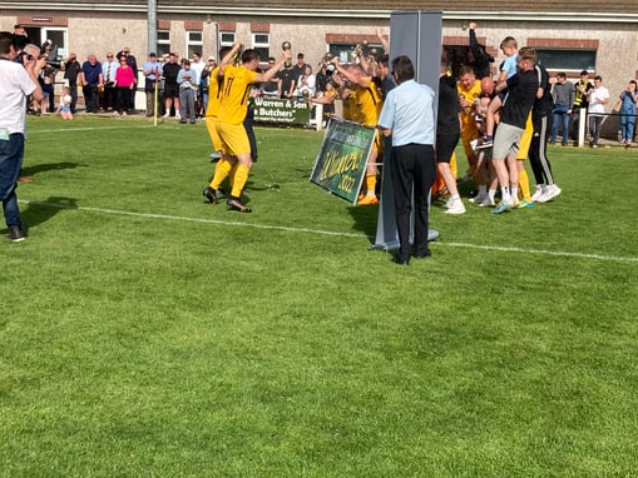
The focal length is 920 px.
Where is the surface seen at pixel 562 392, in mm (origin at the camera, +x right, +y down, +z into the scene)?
(1442, 910, 5392)

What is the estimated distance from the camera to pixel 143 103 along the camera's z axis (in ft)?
103

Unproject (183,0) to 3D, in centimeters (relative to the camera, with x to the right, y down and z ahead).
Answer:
(-494, -872, 3373)

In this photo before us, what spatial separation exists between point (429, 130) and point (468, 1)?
2304 centimetres

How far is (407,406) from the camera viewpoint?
5116 millimetres

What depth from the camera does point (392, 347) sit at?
6159 mm

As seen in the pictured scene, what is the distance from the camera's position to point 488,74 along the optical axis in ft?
41.5

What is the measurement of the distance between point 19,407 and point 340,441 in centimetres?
175

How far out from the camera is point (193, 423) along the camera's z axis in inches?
189

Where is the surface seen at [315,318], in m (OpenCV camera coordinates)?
(-0.03, 0.59, 6.77)

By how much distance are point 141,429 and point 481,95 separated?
30.5 ft

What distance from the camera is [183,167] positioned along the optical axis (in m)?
15.6

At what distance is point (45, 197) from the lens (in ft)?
38.9

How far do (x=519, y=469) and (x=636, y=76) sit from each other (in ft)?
84.7

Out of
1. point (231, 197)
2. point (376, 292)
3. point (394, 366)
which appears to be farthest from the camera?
point (231, 197)

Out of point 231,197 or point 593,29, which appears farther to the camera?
point 593,29

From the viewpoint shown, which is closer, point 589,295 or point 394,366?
point 394,366

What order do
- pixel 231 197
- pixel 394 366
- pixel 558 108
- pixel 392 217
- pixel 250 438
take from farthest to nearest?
1. pixel 558 108
2. pixel 231 197
3. pixel 392 217
4. pixel 394 366
5. pixel 250 438

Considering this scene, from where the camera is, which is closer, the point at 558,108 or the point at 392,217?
the point at 392,217

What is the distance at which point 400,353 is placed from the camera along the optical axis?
6.04 meters

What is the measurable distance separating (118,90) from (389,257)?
71.3 ft

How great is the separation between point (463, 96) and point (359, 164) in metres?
3.73

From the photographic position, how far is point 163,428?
472 cm
